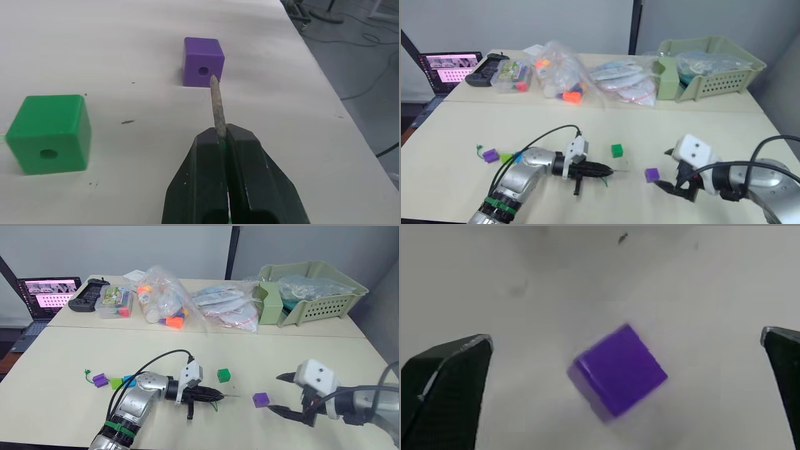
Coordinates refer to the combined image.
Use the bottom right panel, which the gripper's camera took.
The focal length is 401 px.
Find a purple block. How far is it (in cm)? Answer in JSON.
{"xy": [619, 370], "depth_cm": 15.8}
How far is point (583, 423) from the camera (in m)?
0.174
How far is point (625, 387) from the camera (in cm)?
15.6
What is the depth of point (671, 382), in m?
0.184
